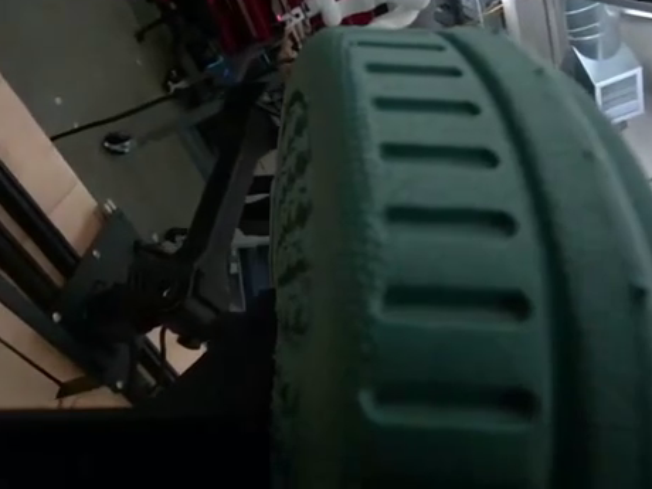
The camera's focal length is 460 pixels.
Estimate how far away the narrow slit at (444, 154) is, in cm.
5.9
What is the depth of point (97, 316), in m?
0.475
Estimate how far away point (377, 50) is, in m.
0.072
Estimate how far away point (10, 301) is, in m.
0.426
